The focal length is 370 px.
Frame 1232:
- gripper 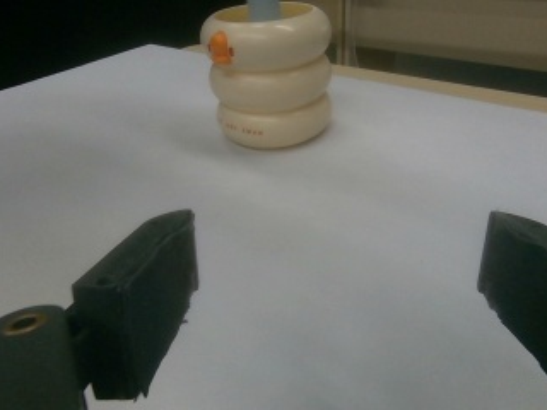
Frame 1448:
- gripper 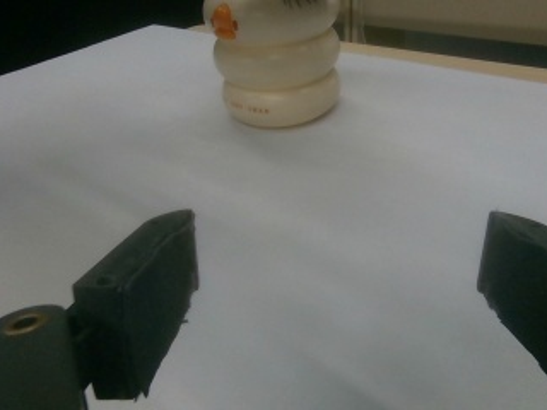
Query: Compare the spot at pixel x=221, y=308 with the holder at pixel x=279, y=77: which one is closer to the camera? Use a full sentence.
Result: When the spot at pixel x=221, y=308 and the holder at pixel x=279, y=77 are compared by distance to the camera, the closer is the spot at pixel x=221, y=308.
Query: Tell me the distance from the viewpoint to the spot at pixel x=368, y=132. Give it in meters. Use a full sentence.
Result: From the viewpoint of this photo, the spot at pixel x=368, y=132 is 0.290 metres away.
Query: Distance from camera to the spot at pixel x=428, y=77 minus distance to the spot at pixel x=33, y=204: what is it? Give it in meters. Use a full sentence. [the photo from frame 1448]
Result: The range offset of the spot at pixel x=428, y=77 beyond the spot at pixel x=33, y=204 is 0.087 metres.
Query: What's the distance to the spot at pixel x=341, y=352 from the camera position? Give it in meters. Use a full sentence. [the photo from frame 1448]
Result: The photo places the spot at pixel x=341, y=352 at a depth of 0.156 metres.
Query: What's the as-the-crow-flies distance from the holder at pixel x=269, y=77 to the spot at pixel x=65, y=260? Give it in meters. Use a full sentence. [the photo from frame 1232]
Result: A straight line from the holder at pixel x=269, y=77 to the spot at pixel x=65, y=260 would be 0.183 metres long.
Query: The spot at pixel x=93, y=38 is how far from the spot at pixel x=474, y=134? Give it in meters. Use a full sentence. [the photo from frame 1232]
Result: From the spot at pixel x=474, y=134 to the spot at pixel x=93, y=38 it is 0.661 metres.
